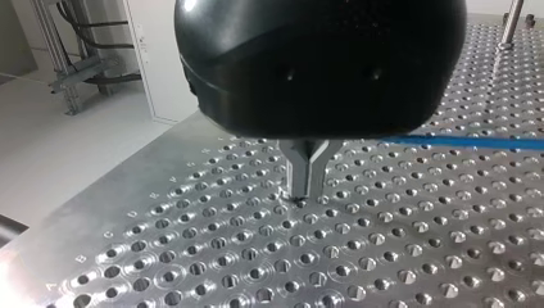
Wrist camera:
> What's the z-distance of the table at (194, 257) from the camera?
I'd estimate 21.5 cm.
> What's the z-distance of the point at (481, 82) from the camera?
I'd estimate 39.1 cm.
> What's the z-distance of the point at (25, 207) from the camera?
I'd estimate 134.2 cm.
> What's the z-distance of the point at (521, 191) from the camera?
I'd estimate 25.1 cm.
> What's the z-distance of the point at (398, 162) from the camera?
I'd estimate 28.3 cm.
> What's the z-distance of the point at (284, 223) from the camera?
I'd estimate 23.5 cm.
